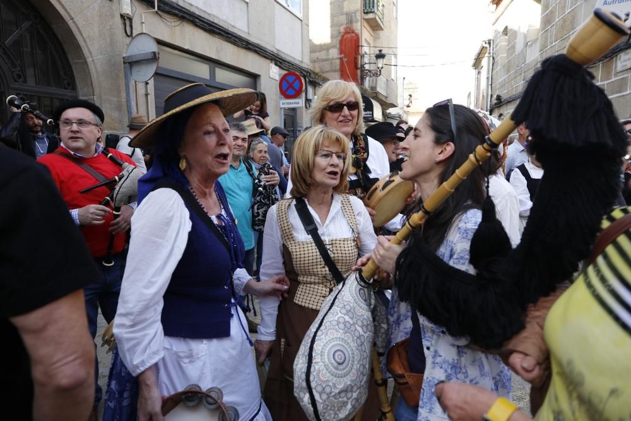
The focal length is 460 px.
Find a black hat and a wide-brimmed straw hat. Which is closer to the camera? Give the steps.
Black hat: pixel (77, 105), depth ≈ 233.1 cm
Wide-brimmed straw hat: pixel (191, 101), depth ≈ 137.7 cm
Comparison: 137.7 < 233.1
Answer: wide-brimmed straw hat
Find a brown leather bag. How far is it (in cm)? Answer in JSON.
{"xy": [404, 373], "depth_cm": 124.3}
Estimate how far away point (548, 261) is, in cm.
86.0
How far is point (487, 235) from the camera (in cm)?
100.9
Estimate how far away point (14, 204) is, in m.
0.79
